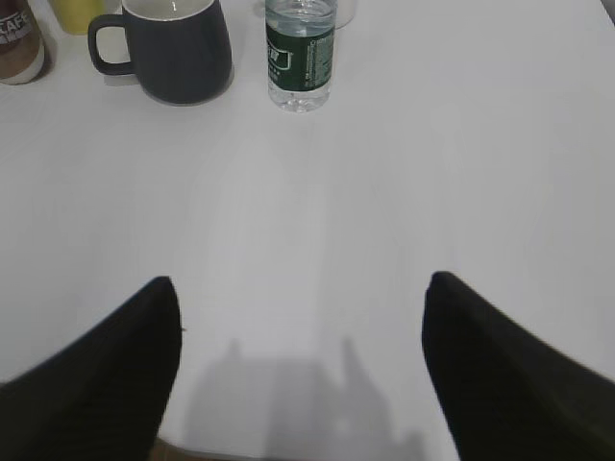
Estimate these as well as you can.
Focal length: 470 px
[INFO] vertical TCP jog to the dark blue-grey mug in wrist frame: 4cm up
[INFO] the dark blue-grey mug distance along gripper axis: 29cm
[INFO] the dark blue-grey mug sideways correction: 9cm to the left
